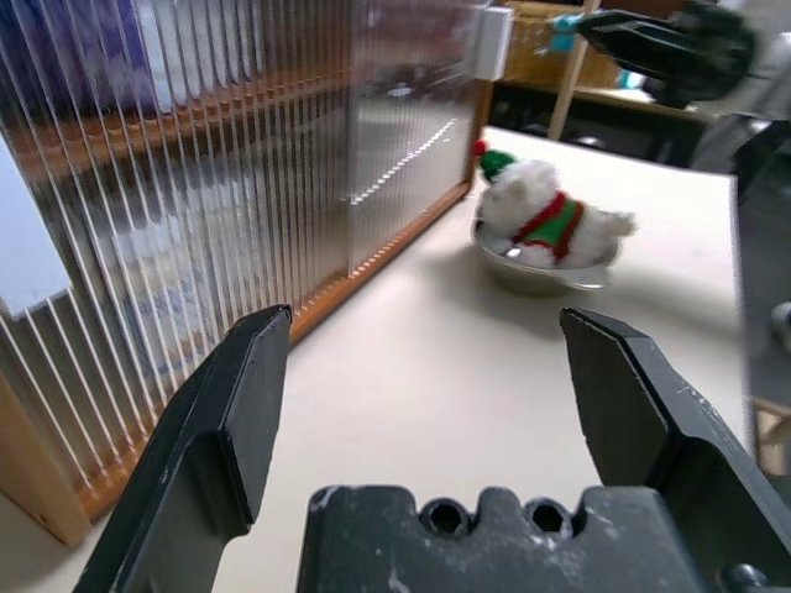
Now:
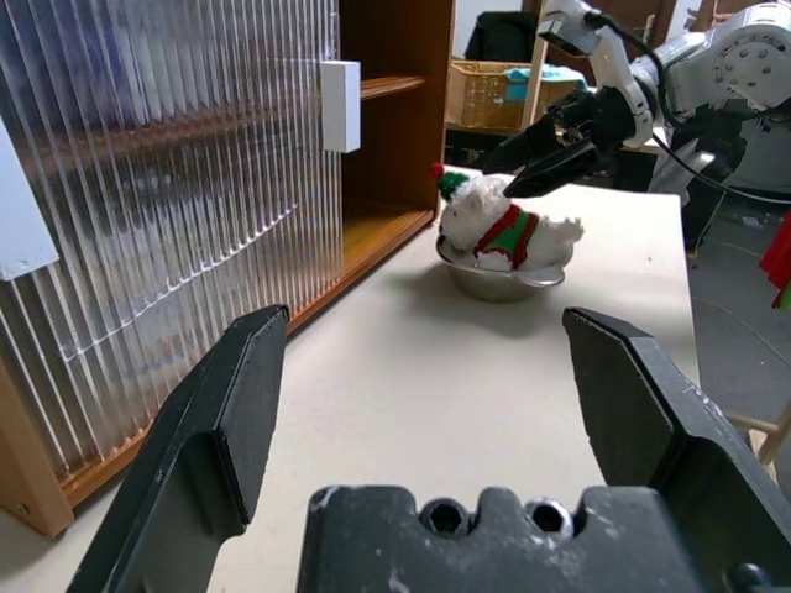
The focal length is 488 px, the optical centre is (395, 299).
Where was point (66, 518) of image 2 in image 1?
[83, 527]
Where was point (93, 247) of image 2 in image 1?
[109, 247]
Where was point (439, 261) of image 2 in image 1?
[473, 243]
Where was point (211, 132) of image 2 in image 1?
[240, 113]
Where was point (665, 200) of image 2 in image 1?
[716, 181]
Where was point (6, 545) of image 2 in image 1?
[25, 546]
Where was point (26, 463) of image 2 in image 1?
[42, 475]
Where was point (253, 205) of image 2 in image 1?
[282, 187]
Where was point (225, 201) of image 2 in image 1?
[253, 188]
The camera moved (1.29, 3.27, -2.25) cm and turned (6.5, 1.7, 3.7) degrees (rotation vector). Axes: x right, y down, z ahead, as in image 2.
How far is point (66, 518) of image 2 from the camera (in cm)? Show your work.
Same point in image 1: (83, 527)
Lens distortion: small
With the camera's turn undone = (83, 527) rotated by (-6.5, -1.7, -3.7) degrees = (59, 627)
Disparity in y = 627 - 518 = 109 px
Pixels from centre = 627 - 299 = 328 px
Depth = (focal length · move down - pixels from centre · move ahead) / disparity = (488 · 3.27 - 328 · (-2.25)) / 109 = (1595.76 - (-738)) / 109 = 2333.76 / 109 = 21.4 cm
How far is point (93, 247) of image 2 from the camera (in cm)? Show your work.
Same point in image 1: (109, 247)
Lens distortion: small
With the camera's turn undone = (109, 247) rotated by (-6.5, -1.7, -3.7) degrees = (89, 321)
Disparity in y = 321 - 247 = 74 px
Pixels from centre = 321 - 299 = 22 px
Depth = (focal length · move down - pixels from centre · move ahead) / disparity = (488 · 3.27 - 22 · (-2.25)) / 74 = (1595.76 - (-49.5)) / 74 = 1645.26 / 74 = 22.2 cm
